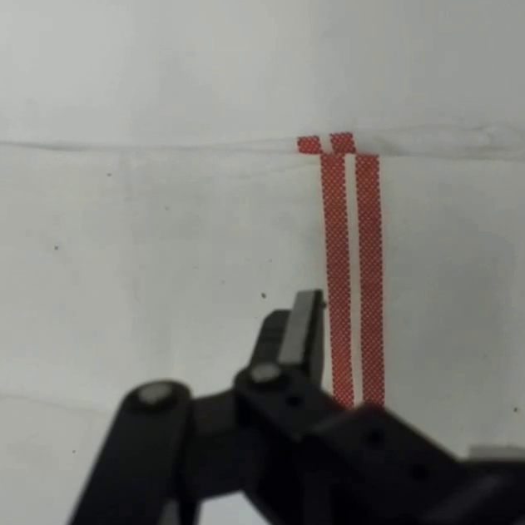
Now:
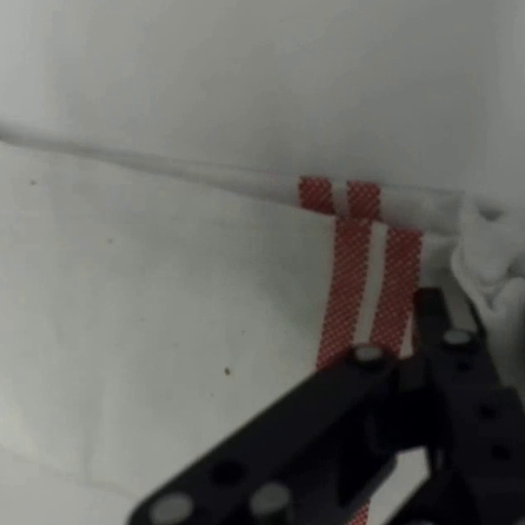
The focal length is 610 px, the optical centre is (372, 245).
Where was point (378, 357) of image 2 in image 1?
on the gripper
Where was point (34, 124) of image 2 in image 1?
[115, 135]
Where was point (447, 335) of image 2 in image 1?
on the gripper
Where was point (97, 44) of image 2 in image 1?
[161, 67]
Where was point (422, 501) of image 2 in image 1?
on the gripper
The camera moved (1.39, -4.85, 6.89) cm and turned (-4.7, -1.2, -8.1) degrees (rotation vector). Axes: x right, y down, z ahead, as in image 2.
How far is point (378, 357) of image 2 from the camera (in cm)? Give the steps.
In image 1: it moves with the camera, so can't triangulate
Depth by eye ≈ 12.3 cm
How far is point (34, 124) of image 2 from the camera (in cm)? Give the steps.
In image 1: (115, 135)
Lens distortion: small
With the camera's turn undone = (115, 135) rotated by (4.7, 1.2, 8.1) degrees = (146, 49)
Disparity in x = 146 - 34 = 112 px
Pixels from centre = 146 - 372 = -226 px
Depth = (focal length * move right - pixels from centre * move ahead) / disparity = (610 * 1.39 - (-226) * 6.89) / 112 = (847.9 - (-1557.14)) / 112 = 2405.04 / 112 = 21.5 cm
